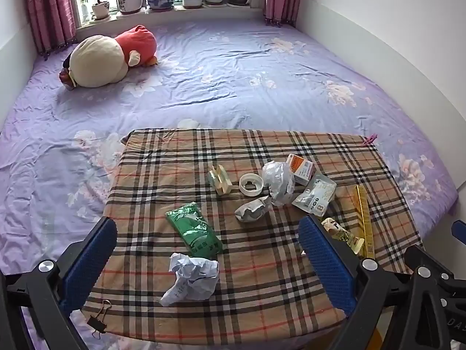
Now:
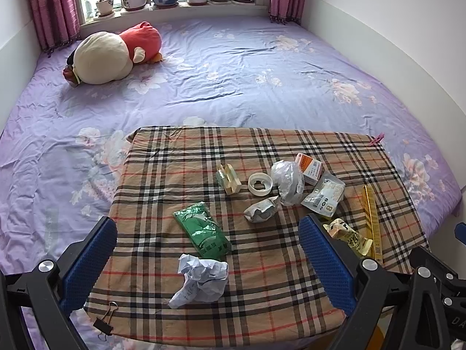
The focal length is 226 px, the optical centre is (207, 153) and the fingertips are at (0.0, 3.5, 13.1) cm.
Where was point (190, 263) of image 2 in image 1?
[181, 261]
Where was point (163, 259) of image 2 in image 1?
[155, 258]
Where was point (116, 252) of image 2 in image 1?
[114, 252]
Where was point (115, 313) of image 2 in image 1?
[108, 311]
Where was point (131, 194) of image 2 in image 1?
[124, 194]
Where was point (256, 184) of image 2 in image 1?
[247, 185]
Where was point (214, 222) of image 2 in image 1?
[205, 222]
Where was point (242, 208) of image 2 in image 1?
[233, 208]
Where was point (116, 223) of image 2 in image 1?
[116, 223]
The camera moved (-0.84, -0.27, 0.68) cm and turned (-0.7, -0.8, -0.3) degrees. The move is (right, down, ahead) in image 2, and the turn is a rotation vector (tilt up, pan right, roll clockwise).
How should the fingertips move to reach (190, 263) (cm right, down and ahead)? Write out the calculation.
Same point in image 1: (181, 261)
Lens distortion: too large to triangulate
Estimated depth ≈ 22.6 cm
Right of the camera ≈ -1.9 cm
Down from the camera ≈ 12.0 cm
From the fingertips = (right, down, depth) - fingertips = (-1.9, 12.0, 22.6) - (0.0, 3.5, 13.1) = (-1.9, 8.5, 9.5) cm
Would the fingertips close on that exact spot? no
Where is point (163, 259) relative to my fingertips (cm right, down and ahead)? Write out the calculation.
Same point in image 1: (155, 258)
Lens distortion: too large to triangulate
Estimated depth ≈ 27.2 cm
Right of the camera ≈ -5.9 cm
Down from the camera ≈ 14.0 cm
From the fingertips = (right, down, depth) - fingertips = (-5.9, 14.0, 27.2) - (0.0, 3.5, 13.1) = (-5.9, 10.5, 14.1) cm
Would the fingertips close on that exact spot? no
